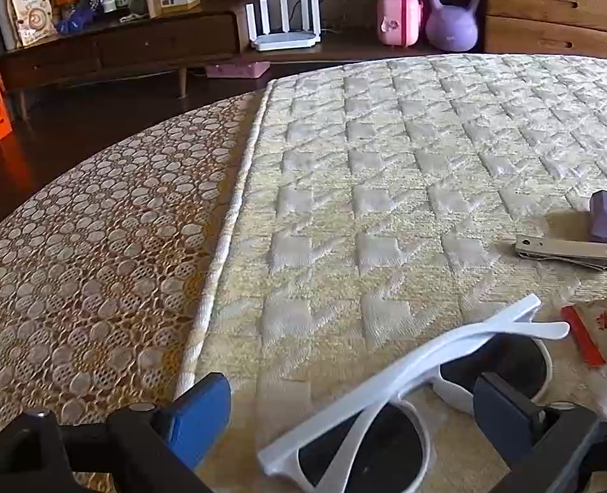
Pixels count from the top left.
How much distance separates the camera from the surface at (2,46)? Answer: 1.71 meters
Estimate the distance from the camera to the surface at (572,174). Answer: 0.28 meters
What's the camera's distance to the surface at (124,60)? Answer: 1.66 meters
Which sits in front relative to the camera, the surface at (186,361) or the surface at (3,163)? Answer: the surface at (186,361)
